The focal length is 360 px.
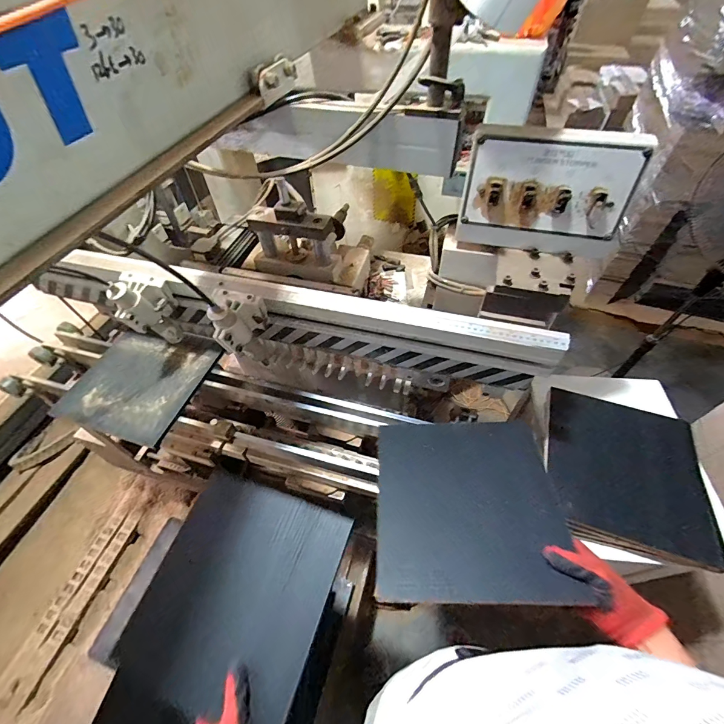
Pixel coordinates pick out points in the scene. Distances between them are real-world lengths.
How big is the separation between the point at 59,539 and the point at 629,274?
2949 mm

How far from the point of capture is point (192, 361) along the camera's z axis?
82.3 centimetres

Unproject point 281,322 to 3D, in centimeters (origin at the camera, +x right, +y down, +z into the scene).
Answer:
(-15.4, -7.5, 69.0)

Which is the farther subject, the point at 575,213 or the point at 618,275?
the point at 618,275

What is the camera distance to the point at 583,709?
22.2 centimetres

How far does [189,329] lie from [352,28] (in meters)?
0.812

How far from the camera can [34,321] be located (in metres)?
1.783

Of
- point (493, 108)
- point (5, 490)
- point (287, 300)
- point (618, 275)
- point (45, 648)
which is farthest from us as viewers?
point (618, 275)

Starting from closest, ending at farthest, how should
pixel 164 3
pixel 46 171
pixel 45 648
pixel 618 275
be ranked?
pixel 46 171
pixel 164 3
pixel 45 648
pixel 618 275

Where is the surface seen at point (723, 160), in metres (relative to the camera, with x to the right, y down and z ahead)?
(1.386, -0.773, 1.381)

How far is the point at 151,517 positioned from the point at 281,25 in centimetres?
155.9

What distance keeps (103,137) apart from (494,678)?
0.617 metres

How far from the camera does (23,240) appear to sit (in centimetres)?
30.8

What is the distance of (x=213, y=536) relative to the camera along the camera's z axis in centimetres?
57.9

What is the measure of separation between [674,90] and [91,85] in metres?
2.647

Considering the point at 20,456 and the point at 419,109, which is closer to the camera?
the point at 419,109

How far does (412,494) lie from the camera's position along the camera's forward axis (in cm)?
61.9

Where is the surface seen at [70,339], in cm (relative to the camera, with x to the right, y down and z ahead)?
(-74.1, -5.6, 91.5)

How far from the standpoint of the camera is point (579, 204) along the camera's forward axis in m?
0.518

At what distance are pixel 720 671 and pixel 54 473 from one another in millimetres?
2348

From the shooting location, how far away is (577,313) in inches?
80.74

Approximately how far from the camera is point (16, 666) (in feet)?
3.656

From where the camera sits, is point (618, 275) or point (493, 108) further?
point (618, 275)
